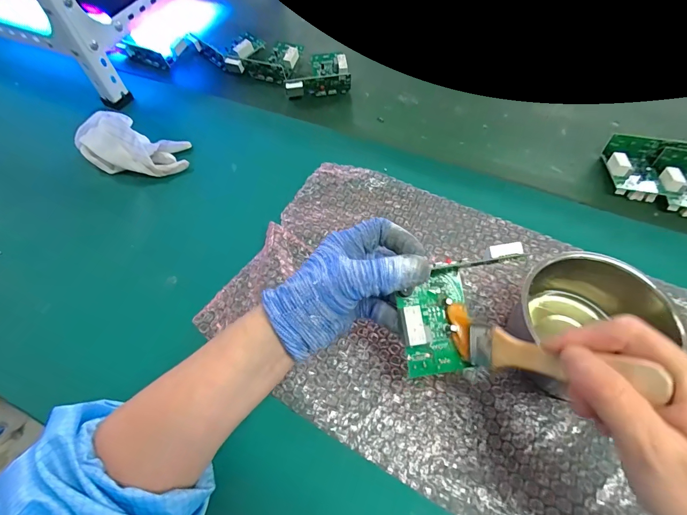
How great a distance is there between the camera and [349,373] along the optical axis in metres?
0.334

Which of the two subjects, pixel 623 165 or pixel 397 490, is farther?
pixel 623 165

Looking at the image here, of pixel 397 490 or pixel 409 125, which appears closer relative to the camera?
pixel 397 490

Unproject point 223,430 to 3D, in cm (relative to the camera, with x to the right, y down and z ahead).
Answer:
(-8.8, 12.7, 26.0)

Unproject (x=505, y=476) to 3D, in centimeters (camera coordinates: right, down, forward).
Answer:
(13.0, 17.5, 28.6)

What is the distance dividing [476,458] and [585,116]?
507 mm

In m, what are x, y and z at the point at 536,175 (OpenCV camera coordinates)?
(0.267, -0.113, 0.493)

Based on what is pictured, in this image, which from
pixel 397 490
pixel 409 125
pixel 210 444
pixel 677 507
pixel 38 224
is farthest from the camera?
pixel 409 125

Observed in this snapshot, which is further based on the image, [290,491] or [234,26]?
[234,26]

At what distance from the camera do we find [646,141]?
0.463m

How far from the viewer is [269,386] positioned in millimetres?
272

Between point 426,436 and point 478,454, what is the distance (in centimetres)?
4.3

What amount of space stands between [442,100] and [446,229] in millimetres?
247

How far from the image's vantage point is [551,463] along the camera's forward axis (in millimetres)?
289

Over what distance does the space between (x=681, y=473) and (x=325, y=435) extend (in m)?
0.230

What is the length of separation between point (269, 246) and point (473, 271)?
0.728ft

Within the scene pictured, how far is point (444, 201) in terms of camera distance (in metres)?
0.442

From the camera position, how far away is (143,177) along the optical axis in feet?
1.581

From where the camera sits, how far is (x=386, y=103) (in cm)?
55.5

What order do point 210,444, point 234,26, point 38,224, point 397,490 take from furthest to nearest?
point 234,26 → point 38,224 → point 397,490 → point 210,444

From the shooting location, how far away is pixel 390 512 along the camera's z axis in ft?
0.916

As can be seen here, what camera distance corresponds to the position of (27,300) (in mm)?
425

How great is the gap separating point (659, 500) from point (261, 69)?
2.128 feet
